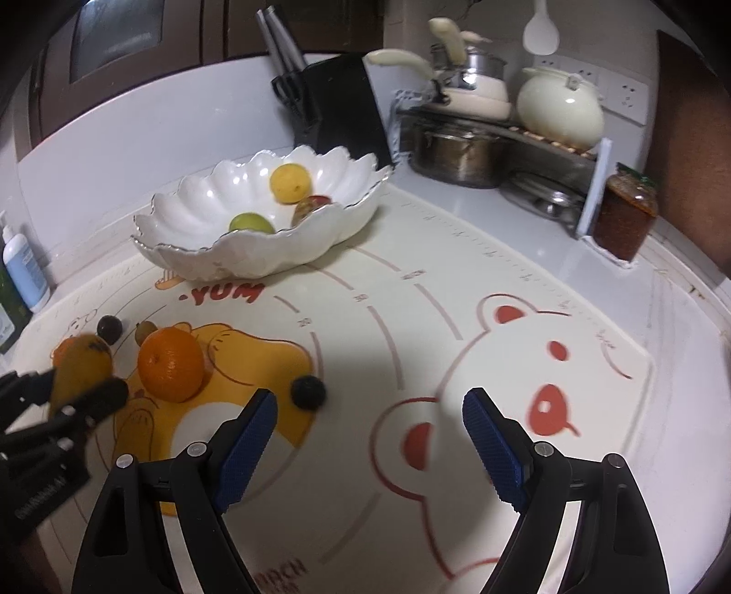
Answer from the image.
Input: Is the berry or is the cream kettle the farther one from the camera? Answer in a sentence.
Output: Measured from the camera, the farther of the berry and the cream kettle is the cream kettle.
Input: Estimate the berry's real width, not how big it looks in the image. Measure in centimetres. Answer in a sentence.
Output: The real width of the berry is roughly 2.2 centimetres.
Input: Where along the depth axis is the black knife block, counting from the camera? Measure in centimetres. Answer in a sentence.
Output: Measured from the camera, the black knife block is 33.5 centimetres away.
